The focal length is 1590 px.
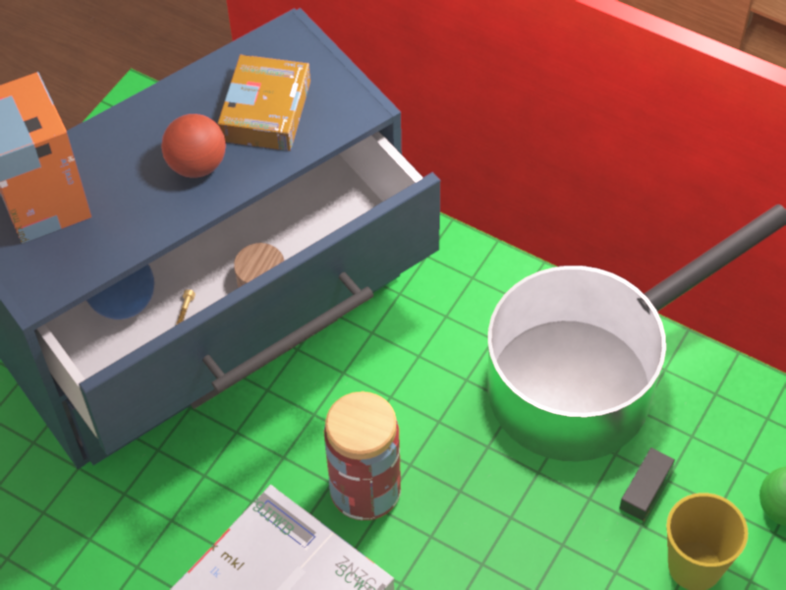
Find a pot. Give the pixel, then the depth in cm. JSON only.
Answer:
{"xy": [589, 350], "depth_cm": 163.0}

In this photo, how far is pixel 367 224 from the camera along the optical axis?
1427 millimetres

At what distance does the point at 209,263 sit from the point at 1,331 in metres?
0.206

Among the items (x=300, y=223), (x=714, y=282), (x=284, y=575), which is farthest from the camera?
(x=714, y=282)

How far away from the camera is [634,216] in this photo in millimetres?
1900

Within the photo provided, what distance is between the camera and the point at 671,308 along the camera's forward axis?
6.564 feet

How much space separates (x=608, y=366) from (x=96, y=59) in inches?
55.57

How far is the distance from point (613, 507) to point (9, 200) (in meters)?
0.636

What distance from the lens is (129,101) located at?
1.496 meters

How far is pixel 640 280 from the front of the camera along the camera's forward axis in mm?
1992

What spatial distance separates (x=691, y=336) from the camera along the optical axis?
5.385 ft

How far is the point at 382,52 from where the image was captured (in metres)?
1.923

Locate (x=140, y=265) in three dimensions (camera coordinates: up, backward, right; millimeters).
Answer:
(25, -1398, -221)

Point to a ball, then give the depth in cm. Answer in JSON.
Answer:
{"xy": [193, 146], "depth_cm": 140.0}

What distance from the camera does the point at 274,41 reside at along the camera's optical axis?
5.034 feet

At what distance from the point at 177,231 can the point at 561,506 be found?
17.99 inches

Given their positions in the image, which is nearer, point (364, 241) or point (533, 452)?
point (364, 241)

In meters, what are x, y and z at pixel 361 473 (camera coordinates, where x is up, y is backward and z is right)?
(-0.162, -1.445, -0.029)

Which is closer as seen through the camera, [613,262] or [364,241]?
[364,241]
